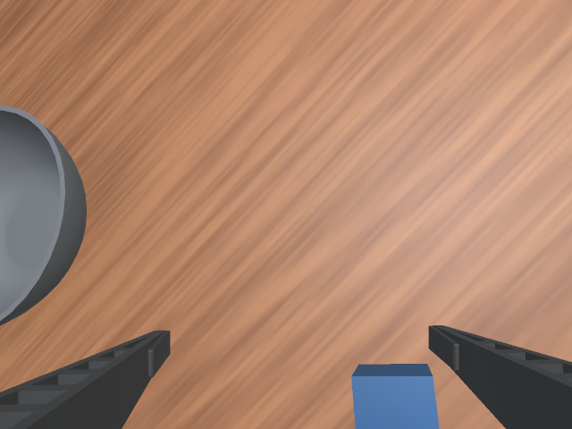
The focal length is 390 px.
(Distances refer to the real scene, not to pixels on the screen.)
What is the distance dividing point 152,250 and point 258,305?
7.5cm

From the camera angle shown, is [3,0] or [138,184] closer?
[138,184]

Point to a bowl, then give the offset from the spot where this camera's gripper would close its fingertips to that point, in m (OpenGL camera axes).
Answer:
[35,212], offset (-0.172, 0.048, -0.114)

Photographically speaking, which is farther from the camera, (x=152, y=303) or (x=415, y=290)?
(x=152, y=303)

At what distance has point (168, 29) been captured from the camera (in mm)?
266

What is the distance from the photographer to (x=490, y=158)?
0.19 metres

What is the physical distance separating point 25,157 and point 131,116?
0.244ft

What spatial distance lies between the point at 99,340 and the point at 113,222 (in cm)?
7.2

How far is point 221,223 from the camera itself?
226 mm

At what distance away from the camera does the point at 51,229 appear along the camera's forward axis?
25.3cm

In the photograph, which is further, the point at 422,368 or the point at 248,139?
the point at 248,139

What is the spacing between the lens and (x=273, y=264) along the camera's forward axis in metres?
0.21

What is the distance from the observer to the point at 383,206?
0.664 feet

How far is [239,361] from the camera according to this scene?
207 mm

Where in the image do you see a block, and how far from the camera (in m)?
[394, 397], 0.155 m

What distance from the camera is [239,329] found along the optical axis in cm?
21.0

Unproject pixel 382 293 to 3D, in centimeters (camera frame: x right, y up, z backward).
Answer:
(4.8, -3.9, -19.4)

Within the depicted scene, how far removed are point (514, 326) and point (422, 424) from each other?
6.4cm

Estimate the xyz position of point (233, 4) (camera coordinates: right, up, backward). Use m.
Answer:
(-0.034, 0.137, -0.255)
